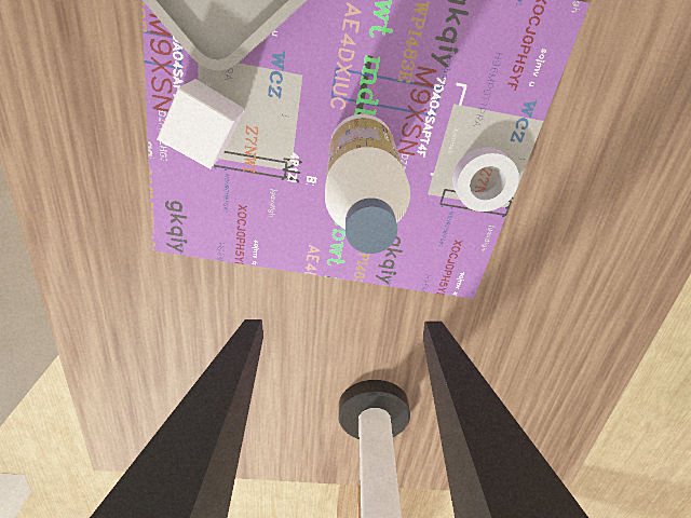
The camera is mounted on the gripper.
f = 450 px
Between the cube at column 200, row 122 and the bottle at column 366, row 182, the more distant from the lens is the cube.
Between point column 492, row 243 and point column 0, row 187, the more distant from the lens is point column 0, row 187.
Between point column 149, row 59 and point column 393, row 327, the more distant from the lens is point column 393, row 327.
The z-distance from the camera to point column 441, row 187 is 42.2 cm.
